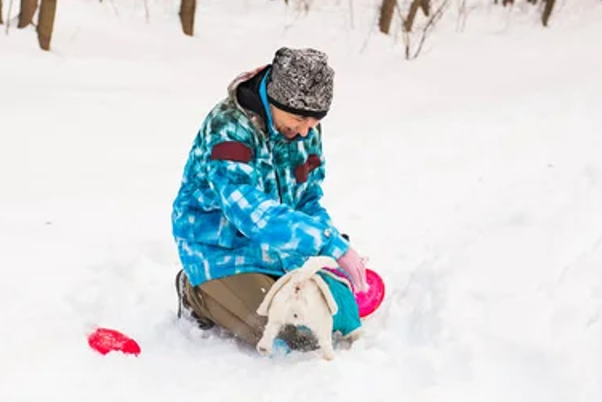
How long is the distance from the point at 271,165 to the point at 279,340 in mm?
630

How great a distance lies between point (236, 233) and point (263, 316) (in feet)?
1.03

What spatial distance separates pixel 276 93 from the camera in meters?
2.69

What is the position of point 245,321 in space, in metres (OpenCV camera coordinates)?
(-0.20, 0.44, 2.97)

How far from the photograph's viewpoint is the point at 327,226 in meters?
2.73

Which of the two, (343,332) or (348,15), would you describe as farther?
(348,15)

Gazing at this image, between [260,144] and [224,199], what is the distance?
9.9 inches

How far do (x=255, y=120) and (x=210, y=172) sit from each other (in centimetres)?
23

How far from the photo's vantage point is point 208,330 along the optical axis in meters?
3.20

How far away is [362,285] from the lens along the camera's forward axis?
283 centimetres

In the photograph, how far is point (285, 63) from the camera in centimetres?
263

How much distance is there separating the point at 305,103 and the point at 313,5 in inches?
423

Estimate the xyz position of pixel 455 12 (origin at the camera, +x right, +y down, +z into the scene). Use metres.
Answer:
(2.46, -3.02, 13.04)

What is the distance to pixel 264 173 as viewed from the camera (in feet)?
9.48

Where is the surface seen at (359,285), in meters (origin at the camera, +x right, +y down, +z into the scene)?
(0.20, 0.29, 2.83)

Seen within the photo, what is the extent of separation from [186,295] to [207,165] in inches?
26.1

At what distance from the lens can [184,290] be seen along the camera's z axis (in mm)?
3215

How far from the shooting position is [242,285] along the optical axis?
2.95m

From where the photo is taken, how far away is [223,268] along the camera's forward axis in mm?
2977
